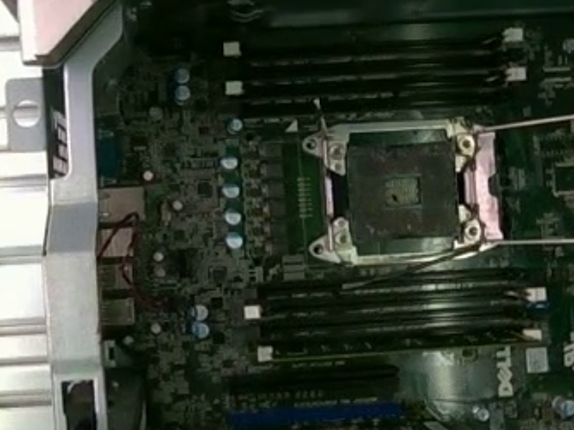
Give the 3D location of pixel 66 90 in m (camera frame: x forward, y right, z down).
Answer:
(0.219, -0.073, -0.042)

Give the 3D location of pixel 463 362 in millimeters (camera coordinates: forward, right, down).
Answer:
(384, 93, 79)

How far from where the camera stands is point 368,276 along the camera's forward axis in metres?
0.373

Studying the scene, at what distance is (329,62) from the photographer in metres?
0.372

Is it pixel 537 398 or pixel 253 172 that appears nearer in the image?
pixel 253 172

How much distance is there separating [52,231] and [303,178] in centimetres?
18.2

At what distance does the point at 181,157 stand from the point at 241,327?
0.095 meters

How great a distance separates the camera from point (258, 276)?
14.34 inches

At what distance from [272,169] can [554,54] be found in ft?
0.554

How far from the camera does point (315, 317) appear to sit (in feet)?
1.207

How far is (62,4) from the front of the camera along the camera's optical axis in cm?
20.6

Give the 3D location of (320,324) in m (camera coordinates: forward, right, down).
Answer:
(0.368, 0.017, 0.058)

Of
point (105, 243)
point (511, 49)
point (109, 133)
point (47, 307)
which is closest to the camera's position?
point (47, 307)

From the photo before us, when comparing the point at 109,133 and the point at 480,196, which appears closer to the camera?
the point at 109,133

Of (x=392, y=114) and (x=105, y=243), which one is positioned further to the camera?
(x=392, y=114)

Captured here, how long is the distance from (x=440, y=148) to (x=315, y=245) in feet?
0.277

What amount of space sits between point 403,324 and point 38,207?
20.7 cm

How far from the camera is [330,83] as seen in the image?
1.219 feet

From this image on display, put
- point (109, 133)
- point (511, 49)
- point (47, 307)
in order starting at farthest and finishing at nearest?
point (511, 49), point (109, 133), point (47, 307)

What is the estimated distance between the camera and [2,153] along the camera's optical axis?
36.1 centimetres

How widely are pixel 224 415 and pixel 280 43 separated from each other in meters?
0.199

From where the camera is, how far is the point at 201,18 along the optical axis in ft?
1.113

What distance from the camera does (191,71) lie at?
35.9 centimetres
